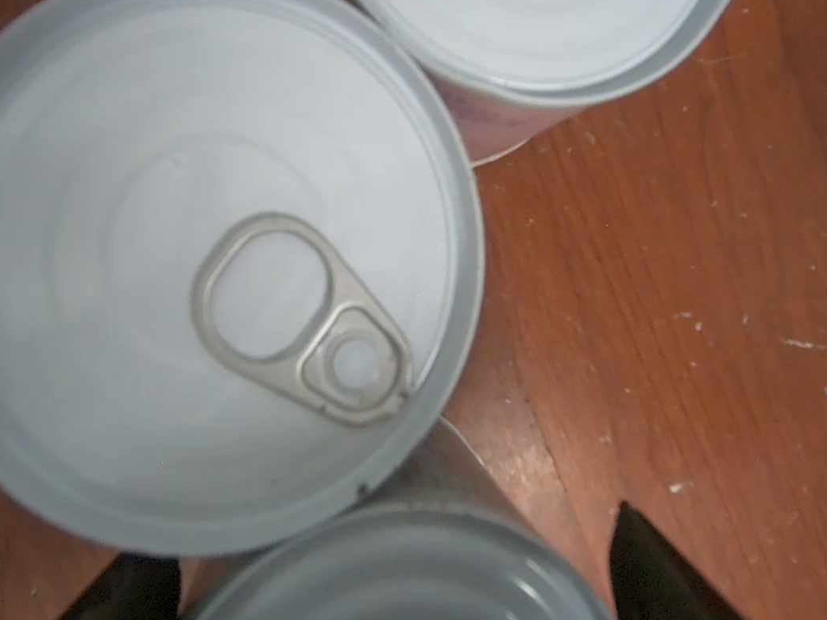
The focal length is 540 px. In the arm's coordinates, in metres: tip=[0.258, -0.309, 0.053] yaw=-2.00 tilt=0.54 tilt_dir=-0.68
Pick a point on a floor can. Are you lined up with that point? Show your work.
Floor can: at (371, 583)
Spot straight below the gripper: (392, 544)
Gap right in the image ≈ -0.006 m
Gap up in the image ≈ 0.008 m, after correcting for the viewing angle (in raw pixels, the point is below the landing spot)
Image right, in the arm's axes = (cos(yaw), sin(yaw)) = (cos(-2.00), sin(-2.00)) = (-0.416, -0.909)
Image up, in the arm's axes = (-sin(yaw), cos(yaw)) = (0.909, -0.416)
Move = gap right × image right + gap up × image up = -0.006 × (-0.416, -0.909) + 0.008 × (0.909, -0.416) = (0.010, 0.002) m
Target = tip + move = (0.258, -0.309) + (0.010, 0.002) = (0.268, -0.307) m
Distance to move = √(0.010² + 0.002²) = 0.010 m
Lined up (within 0.02 m)? 0.010 < 0.02, so yes
